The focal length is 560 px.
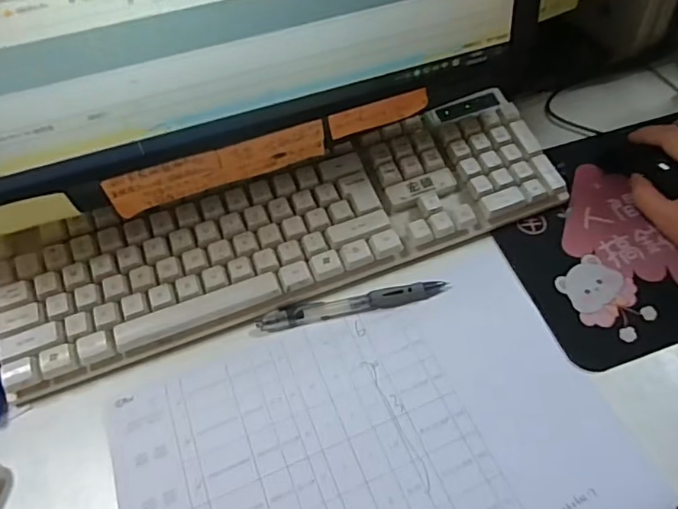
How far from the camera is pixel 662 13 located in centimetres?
52.5

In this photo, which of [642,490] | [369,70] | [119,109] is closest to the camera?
[642,490]

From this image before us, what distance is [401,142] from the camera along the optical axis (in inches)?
18.11

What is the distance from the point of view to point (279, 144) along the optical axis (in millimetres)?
406

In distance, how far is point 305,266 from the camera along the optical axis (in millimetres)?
411

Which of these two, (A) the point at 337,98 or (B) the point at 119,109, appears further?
(A) the point at 337,98

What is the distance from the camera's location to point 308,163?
452 millimetres

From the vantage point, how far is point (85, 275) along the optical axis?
1.354 feet

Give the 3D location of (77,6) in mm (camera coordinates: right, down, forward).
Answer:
(-140, -134, 315)

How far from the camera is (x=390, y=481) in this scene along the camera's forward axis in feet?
1.10

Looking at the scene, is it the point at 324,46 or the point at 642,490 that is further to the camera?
the point at 324,46

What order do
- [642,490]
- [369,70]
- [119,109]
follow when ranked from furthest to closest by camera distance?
[369,70] > [119,109] > [642,490]

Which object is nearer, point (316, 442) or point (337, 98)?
point (316, 442)

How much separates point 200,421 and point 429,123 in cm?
29.5

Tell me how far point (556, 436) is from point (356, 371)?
135 mm

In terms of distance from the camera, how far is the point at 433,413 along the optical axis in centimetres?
36.0

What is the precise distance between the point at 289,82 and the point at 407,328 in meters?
0.19

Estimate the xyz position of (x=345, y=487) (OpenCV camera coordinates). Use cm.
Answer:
(0.4, 13.9, 33.7)

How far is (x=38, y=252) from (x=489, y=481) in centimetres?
34.3

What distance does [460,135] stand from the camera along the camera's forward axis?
46.4 cm

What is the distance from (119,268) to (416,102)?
0.807 feet

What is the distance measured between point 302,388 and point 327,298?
0.07m

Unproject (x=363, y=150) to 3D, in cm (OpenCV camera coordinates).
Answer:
(2.0, -8.5, 45.7)
